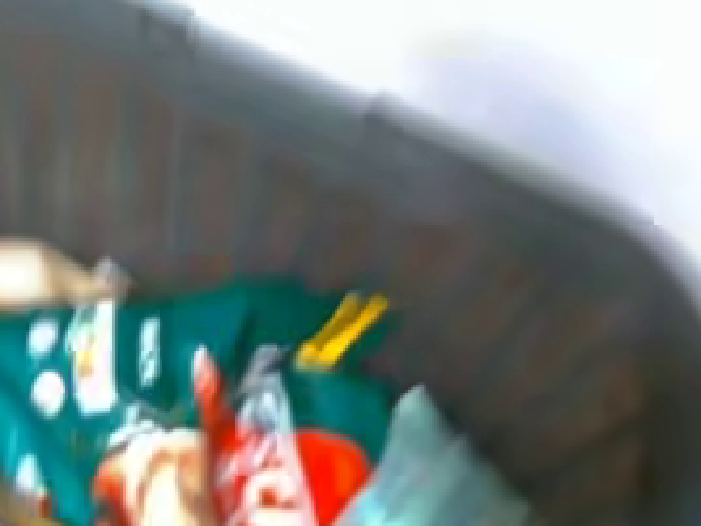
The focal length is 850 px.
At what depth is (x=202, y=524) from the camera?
1.122 ft

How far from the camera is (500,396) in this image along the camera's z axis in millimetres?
433

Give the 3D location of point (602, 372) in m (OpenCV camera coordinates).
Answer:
(0.107, 0.046, 0.370)

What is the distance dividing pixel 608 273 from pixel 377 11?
0.32 m

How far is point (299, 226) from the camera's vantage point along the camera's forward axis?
0.41 metres

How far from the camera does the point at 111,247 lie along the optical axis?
0.49 m

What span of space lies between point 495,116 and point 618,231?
0.29 m

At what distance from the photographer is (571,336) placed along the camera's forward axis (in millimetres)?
382

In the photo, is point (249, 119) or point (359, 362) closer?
point (249, 119)

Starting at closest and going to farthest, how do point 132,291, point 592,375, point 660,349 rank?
point 660,349 → point 592,375 → point 132,291

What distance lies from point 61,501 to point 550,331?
0.23 m

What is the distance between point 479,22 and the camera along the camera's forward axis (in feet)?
1.86

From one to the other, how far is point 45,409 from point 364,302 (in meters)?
0.16

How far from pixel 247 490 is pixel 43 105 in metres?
0.22

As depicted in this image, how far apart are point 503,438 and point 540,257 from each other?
115 millimetres

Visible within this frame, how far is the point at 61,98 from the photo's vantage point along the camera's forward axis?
0.41 m

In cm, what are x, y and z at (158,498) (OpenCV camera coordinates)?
(-7.6, 9.2, 33.8)

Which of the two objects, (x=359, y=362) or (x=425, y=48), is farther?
(x=425, y=48)

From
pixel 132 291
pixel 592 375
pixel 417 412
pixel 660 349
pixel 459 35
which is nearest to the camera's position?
pixel 660 349

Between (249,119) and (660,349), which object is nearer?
(660,349)

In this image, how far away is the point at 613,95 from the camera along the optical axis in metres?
0.57

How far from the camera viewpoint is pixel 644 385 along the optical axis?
346 mm

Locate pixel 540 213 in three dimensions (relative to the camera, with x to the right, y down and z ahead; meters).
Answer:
(0.078, -0.021, 0.355)
